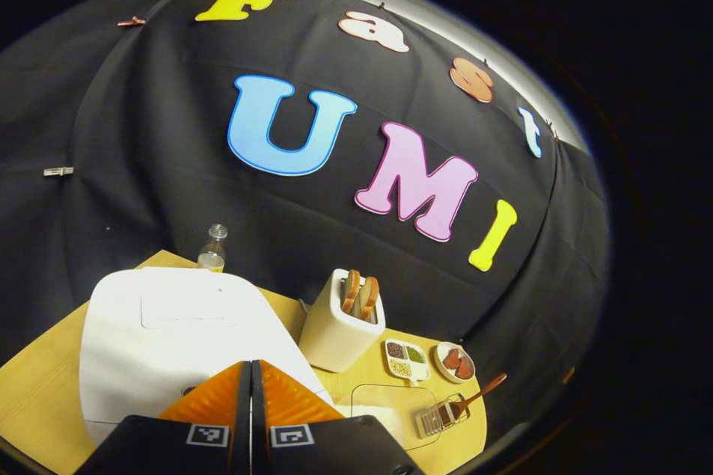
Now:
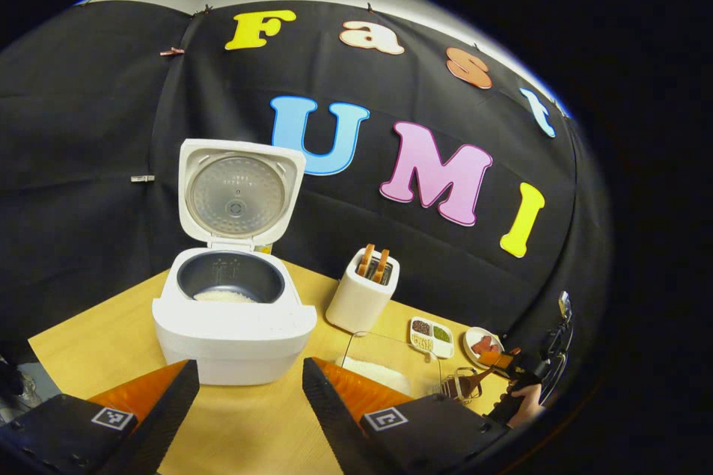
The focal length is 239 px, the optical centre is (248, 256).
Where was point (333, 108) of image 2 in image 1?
[314, 96]
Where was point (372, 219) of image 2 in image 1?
[341, 231]
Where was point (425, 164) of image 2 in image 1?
[409, 173]
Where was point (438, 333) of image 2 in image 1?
[412, 354]
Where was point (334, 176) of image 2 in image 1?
[303, 178]
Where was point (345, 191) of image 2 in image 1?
[313, 197]
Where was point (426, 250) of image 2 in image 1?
[396, 266]
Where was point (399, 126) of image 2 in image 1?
[388, 127]
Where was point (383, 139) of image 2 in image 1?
[367, 140]
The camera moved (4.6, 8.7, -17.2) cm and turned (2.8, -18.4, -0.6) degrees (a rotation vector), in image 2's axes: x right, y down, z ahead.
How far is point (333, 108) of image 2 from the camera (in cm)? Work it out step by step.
Same point in image 1: (314, 96)
Lens distortion: too large to triangulate
Depth by eye ≈ 59.2 cm
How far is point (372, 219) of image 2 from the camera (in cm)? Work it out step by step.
Same point in image 1: (341, 231)
Lens distortion: too large to triangulate
Depth by eye ≈ 67.4 cm
